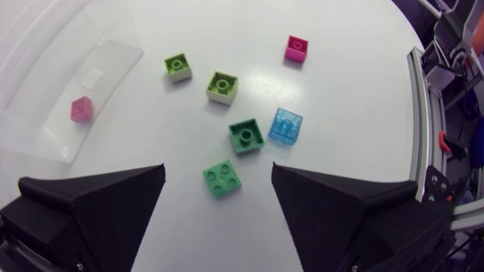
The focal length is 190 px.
how wide the green brick is (inches)?
1.3
Next, the distance between the green brick seen at x=221, y=178 and the scattered small plastic bricks seen at x=244, y=137. Use inches.
2.1
Please tell me the depth of the green brick as seen from the camera. Use inches.
7.6
